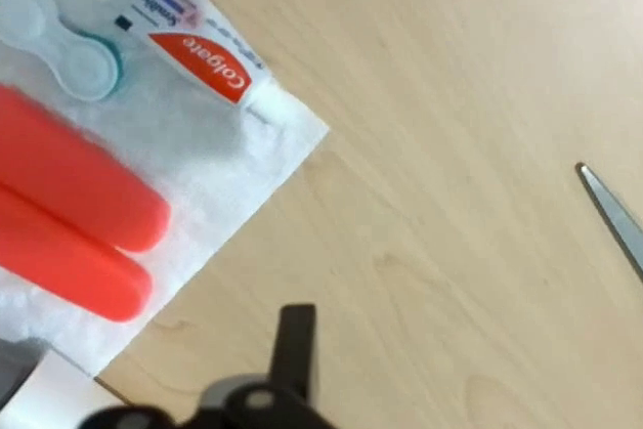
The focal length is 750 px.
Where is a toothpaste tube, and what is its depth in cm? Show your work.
Position in the image: (171, 16)
Endpoints: (182, 72), (225, 17)
Apparent span = √((225 - 182)² + (72 - 17)²) = 70 px
Real span ≈ 3.3 cm
Distance from the camera = focal length × real span / apparent span = 750 × 3.3 / 70 = 35.4 cm
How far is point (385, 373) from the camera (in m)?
0.447
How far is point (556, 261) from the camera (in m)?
0.421
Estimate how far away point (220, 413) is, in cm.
11.8
